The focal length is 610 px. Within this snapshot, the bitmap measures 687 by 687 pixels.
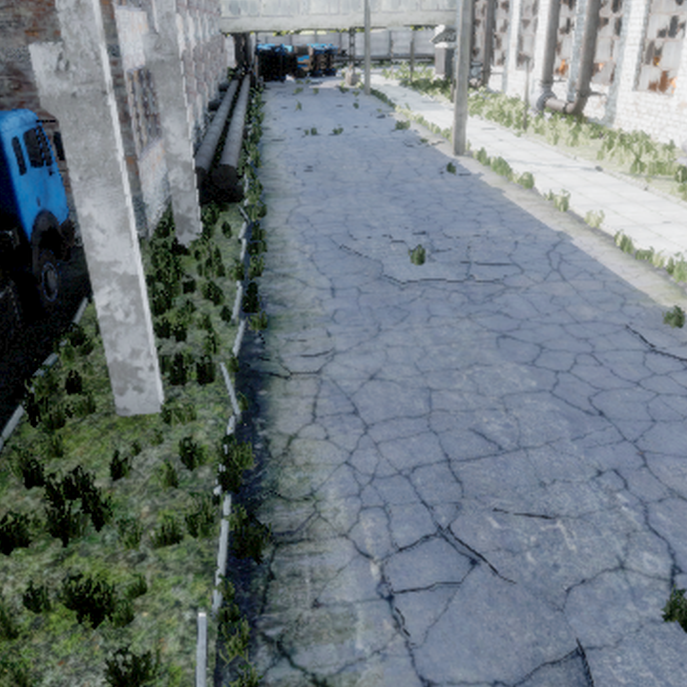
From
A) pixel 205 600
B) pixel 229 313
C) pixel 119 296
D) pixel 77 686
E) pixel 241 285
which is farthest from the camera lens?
pixel 241 285

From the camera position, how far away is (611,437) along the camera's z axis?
8047 millimetres

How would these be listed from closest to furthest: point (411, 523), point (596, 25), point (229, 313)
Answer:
point (411, 523)
point (229, 313)
point (596, 25)

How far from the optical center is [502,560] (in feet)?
20.7

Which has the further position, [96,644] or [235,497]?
[235,497]

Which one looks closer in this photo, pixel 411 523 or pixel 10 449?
pixel 411 523

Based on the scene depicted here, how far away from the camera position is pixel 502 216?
16.4 metres

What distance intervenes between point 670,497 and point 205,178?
46.0 feet

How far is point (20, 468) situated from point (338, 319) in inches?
222

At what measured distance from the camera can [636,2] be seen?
25.1 m

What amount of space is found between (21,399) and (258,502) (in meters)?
4.00

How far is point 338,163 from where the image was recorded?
22.9 metres

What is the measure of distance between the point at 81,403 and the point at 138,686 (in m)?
4.48

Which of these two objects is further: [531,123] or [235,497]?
[531,123]

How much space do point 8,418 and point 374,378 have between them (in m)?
5.19

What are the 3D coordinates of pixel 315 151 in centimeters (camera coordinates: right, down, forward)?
(-118, -812, 2498)

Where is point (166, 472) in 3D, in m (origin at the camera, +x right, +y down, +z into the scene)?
(-2.07, 1.47, 7.26)

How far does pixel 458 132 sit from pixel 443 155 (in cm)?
104

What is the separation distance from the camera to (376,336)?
34.6ft

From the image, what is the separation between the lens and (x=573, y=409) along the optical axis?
339 inches

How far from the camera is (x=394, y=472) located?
7.54 metres

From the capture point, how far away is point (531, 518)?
678 cm

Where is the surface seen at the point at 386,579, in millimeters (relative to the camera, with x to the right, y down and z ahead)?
(407, 2256, 6201)
